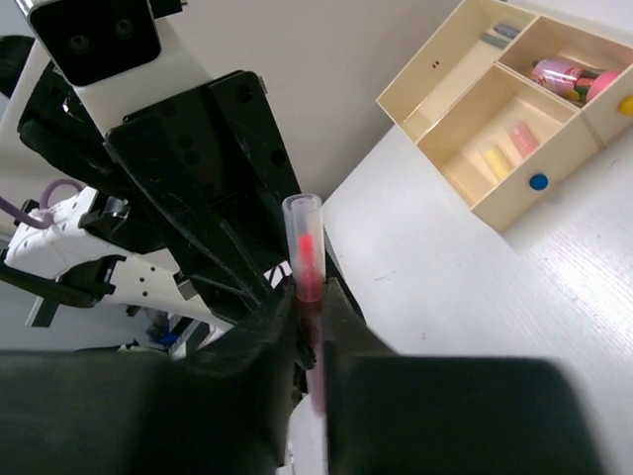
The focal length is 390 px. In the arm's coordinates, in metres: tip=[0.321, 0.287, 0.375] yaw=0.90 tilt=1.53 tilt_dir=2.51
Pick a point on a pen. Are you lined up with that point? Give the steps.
Pen: at (305, 247)
Where the gripper would land if lowered straight down: (602, 421)
Gap right in the image ≈ 0.020 m (as if seen from straight overhead; perspective puts the point's pixel left of the landing spot)
Gap up in the image ≈ -0.003 m
Image right, in the arm's axes = (cos(yaw), sin(yaw)) = (cos(0.90), sin(0.90)) = (0.622, 0.783)
Image up, in the arm's axes = (-sin(yaw), cos(yaw)) = (-0.783, 0.622)
Move = gap right × image right + gap up × image up = 0.020 × (0.622, 0.783) + (-0.003) × (-0.783, 0.622) = (0.015, 0.014) m
Goal = tip + move = (0.321, 0.287) + (0.015, 0.014) = (0.336, 0.301) m
Distance to move = √(0.015² + 0.014²) = 0.021 m
Lined up (within 0.02 m)? 0.021 ≥ 0.02, so no
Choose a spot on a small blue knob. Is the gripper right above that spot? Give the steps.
Small blue knob: at (537, 181)
Where the gripper would land if lowered straight down: (602, 421)
Gap right in the image ≈ 0.038 m (as if seen from straight overhead; perspective puts the point's pixel left of the landing spot)
Gap up in the image ≈ 0.238 m
Image right, in the arm's axes = (cos(yaw), sin(yaw)) = (cos(0.90), sin(0.90)) = (0.622, 0.783)
Image up, in the arm's axes = (-sin(yaw), cos(yaw)) = (-0.783, 0.622)
Move = gap right × image right + gap up × image up = 0.038 × (0.622, 0.783) + 0.238 × (-0.783, 0.622) = (-0.163, 0.178) m
Goal = tip + move = (0.321, 0.287) + (-0.163, 0.178) = (0.158, 0.465) m
Distance to move = √((-0.163)² + 0.178²) = 0.241 m
Lined up (within 0.02 m)? 0.241 ≥ 0.02, so no
